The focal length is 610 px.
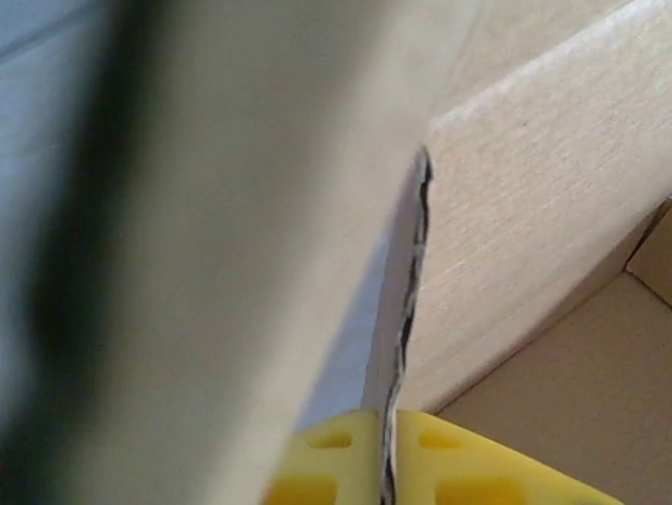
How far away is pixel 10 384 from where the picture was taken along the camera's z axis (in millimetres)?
290

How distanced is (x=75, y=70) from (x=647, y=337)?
0.352 m

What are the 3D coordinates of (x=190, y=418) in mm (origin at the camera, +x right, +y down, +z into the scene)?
(-61, 69, 264)

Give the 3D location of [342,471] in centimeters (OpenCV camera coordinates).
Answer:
(0.1, 2.6, 7.4)

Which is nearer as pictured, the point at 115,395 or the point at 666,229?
the point at 666,229

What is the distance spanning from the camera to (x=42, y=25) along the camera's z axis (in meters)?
0.419

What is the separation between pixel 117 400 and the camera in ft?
0.915

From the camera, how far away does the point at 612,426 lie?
234 millimetres

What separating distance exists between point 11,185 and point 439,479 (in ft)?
1.109

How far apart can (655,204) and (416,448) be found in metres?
0.181

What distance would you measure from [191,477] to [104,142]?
194mm

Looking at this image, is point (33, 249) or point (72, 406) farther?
point (33, 249)

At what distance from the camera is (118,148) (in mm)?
346

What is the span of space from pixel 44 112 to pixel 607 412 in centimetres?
34.1

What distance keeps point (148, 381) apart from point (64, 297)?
6.7 cm

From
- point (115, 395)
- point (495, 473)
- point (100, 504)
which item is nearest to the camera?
point (495, 473)

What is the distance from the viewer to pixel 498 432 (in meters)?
0.235

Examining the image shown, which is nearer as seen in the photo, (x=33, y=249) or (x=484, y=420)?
(x=484, y=420)

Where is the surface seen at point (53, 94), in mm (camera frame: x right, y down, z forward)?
(-169, -95, 373)

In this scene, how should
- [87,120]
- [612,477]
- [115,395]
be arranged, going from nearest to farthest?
[612,477], [115,395], [87,120]

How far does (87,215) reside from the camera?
328 millimetres

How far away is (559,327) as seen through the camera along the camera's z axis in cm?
25.3

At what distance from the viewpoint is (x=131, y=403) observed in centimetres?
27.7
